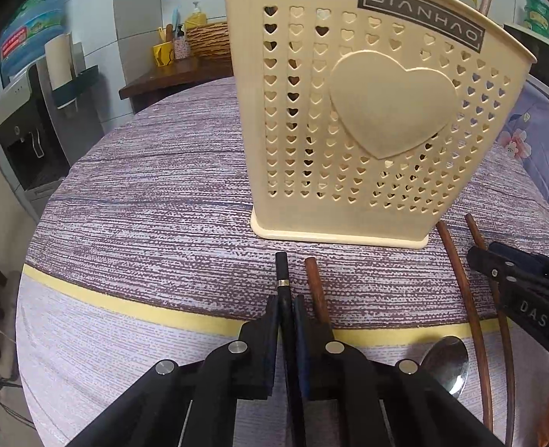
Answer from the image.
Say the depth of the surface at [417, 342]. [cm] The camera is separated from the surface at [417, 342] by 10.7 cm.
Is the surface at [175, 271] set back farther from the camera than the surface at [357, 155]? Reply YES or NO. YES
From the camera's point of view, which is nearer: the surface at [446, 147] or the surface at [437, 188]? Of the surface at [437, 188] and the surface at [446, 147], the one nearer the lens is the surface at [446, 147].
Judging by depth only, is the surface at [250, 135] nearer to the viewer than the surface at [86, 233]? Reply YES or NO. YES
